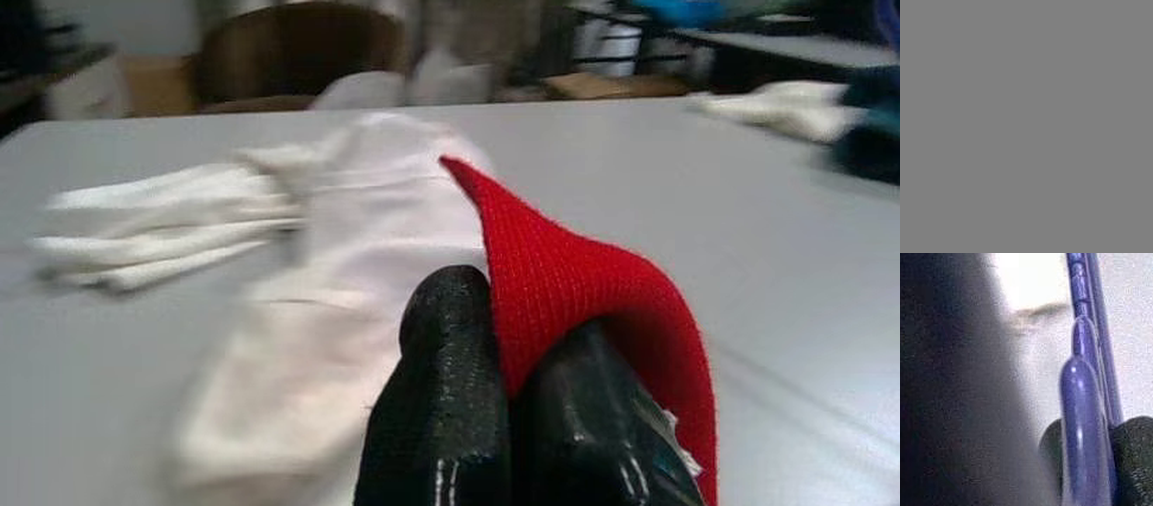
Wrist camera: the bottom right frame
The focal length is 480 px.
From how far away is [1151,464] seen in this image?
70 mm

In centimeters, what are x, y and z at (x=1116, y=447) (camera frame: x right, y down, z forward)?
(1.5, 1.1, 7.7)

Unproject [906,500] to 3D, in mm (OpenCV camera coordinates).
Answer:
(-16, 16, 63)

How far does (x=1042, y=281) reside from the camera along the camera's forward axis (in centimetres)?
45.4

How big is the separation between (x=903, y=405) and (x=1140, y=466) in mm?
37

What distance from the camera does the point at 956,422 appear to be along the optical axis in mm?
79

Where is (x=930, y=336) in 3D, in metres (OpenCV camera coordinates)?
(-0.016, -0.007, 0.084)

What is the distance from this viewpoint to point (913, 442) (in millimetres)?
68

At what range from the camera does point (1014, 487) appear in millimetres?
71

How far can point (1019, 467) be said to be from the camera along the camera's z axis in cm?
7.5

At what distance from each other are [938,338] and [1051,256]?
0.41 m

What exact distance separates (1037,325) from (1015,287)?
0.132ft

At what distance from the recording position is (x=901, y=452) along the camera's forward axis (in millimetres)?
66

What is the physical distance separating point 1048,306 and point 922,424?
1.286 ft

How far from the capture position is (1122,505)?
2.60 inches

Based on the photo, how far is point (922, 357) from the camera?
81 millimetres

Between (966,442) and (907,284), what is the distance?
0.03m
